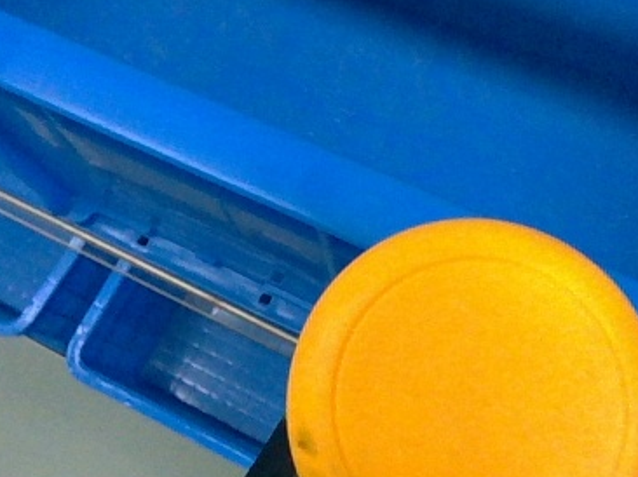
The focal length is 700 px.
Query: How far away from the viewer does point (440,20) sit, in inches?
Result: ~13.0 inches
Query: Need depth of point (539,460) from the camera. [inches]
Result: ~2.5 inches
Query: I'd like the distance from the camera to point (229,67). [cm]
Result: ~33.2 centimeters
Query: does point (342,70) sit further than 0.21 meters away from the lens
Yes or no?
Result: Yes
